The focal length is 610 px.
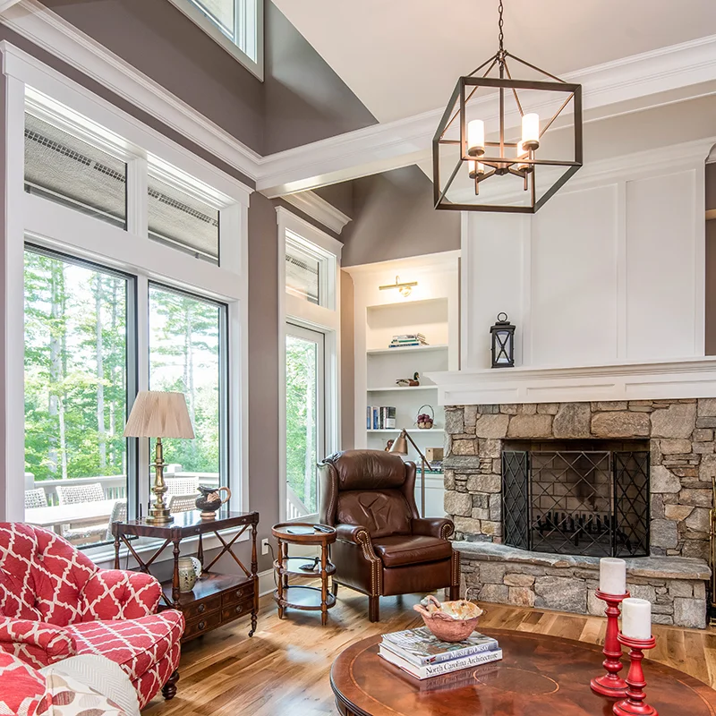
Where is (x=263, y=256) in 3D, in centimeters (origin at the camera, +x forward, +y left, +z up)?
(479, 74, 80)

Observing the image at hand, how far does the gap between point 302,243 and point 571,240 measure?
2.29 meters

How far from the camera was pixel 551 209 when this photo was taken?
15.3 feet

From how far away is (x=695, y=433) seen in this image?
4121 mm

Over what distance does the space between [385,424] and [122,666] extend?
13.3 feet

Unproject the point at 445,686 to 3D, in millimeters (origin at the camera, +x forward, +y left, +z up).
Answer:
(2014, -288, -1084)

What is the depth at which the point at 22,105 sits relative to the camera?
293 cm

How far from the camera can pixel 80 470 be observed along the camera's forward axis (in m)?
3.30

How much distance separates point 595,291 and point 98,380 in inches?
135

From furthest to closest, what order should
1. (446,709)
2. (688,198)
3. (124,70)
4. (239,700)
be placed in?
(688,198)
(124,70)
(239,700)
(446,709)

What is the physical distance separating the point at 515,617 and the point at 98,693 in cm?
321

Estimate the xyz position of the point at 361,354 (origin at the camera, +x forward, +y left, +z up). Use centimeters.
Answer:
(618, -3, 3)

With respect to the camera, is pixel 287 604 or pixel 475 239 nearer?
pixel 287 604

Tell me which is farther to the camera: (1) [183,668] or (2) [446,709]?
(1) [183,668]

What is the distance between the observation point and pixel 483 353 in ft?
15.9

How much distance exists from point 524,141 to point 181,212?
2651mm

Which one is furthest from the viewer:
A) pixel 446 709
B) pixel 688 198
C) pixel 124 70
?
pixel 688 198

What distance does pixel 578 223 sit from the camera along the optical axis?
4.57 m

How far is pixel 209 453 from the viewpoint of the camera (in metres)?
4.31

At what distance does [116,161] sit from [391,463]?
279cm

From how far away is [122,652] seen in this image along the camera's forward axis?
7.27 ft

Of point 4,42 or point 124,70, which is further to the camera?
point 124,70

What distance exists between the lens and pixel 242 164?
4.53 metres
